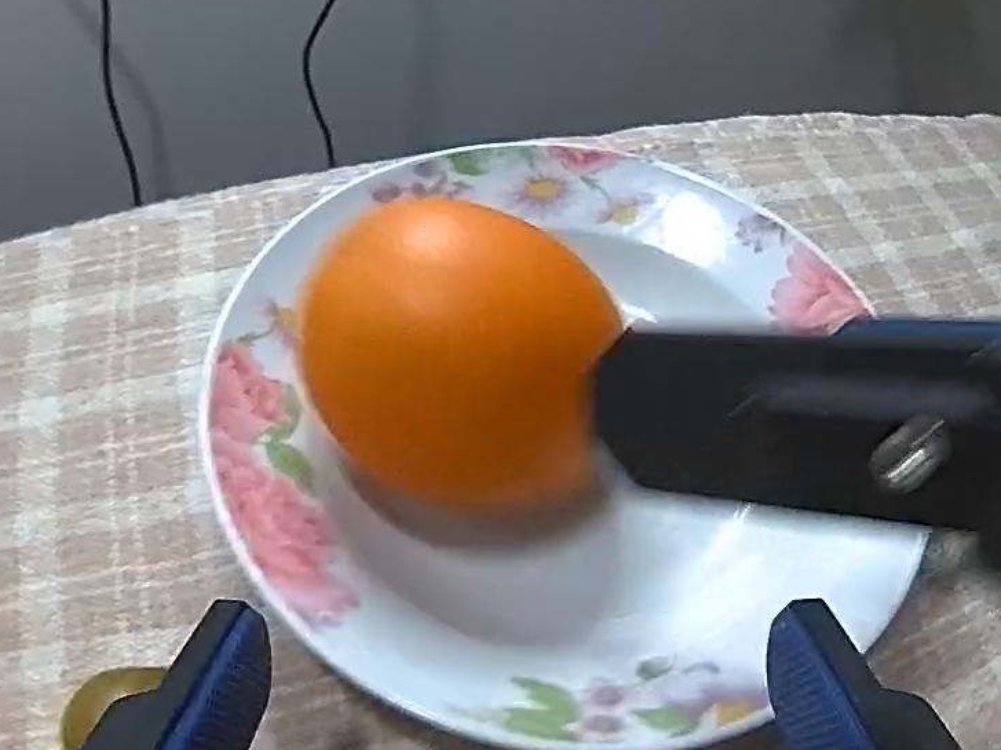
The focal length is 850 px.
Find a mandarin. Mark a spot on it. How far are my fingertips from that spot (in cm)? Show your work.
Where the fingertips would meet: at (519, 611), depth: about 13.1 cm
Mandarin: at (455, 336), depth: about 15.2 cm
Ahead = object depth - fingertip depth = 15.2 - 13.1 = 2.1 cm
Right of the fingertips: about -1.2 cm
Down from the fingertips: about -4.4 cm
Straight-line distance = sqrt(ahead^2 + right^2 + down^2) = sqrt(2.1^2 + (-1.2)^2 + (-4.4)^2) = 5.0 cm
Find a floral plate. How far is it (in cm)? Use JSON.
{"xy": [607, 628], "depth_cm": 18.5}
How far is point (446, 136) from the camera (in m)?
0.509
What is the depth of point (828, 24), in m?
0.525
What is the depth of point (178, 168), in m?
0.458
